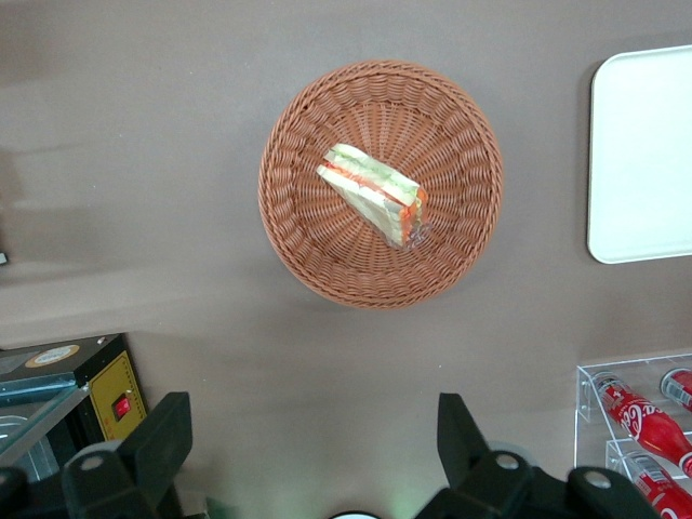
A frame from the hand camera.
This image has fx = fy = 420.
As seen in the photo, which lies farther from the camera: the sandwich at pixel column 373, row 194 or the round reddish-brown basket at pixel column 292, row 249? In this photo, of the sandwich at pixel column 373, row 194 and the round reddish-brown basket at pixel column 292, row 249, the more distant one is the round reddish-brown basket.
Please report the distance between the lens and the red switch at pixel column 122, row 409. The red switch at pixel column 122, row 409 lies at roughly 55.9 centimetres from the camera.
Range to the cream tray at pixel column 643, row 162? Judging by eye, the cream tray at pixel column 643, row 162 is 54.7 centimetres from the camera.
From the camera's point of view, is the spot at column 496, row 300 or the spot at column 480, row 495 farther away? Of the spot at column 480, row 495 and the spot at column 496, row 300, the one with the larger depth is the spot at column 496, row 300.
